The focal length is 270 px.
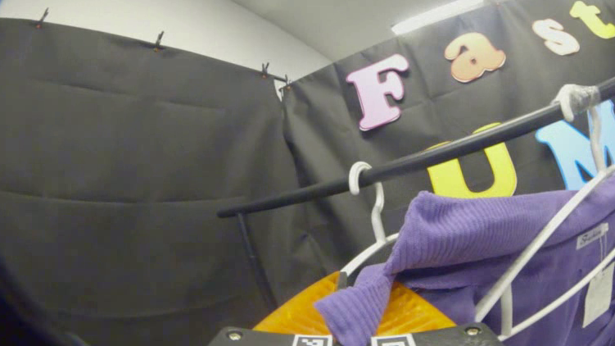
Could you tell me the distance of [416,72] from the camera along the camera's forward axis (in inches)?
36.36

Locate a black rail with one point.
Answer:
[460,143]

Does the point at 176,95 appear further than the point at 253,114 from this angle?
No

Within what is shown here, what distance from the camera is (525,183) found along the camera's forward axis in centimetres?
60.5

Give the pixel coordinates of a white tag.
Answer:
(599, 295)

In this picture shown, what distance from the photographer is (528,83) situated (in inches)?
25.14

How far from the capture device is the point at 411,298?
0.329ft

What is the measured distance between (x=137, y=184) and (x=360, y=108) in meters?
0.883

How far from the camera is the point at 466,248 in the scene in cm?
10.7

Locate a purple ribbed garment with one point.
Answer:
[477, 239]

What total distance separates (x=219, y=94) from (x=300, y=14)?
1.623m

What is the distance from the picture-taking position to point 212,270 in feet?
2.437

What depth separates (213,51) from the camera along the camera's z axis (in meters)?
1.323

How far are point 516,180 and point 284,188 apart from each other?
0.844 m

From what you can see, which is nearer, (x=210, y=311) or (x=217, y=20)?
(x=210, y=311)

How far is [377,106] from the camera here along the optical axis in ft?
3.201

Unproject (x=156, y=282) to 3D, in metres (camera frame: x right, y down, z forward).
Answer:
(-0.438, 0.370, 0.601)

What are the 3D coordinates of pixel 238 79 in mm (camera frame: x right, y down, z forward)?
(-341, -490, 1144)

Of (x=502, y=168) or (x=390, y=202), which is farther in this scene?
(x=390, y=202)

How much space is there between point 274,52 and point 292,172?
133.5cm

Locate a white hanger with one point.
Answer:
(560,239)
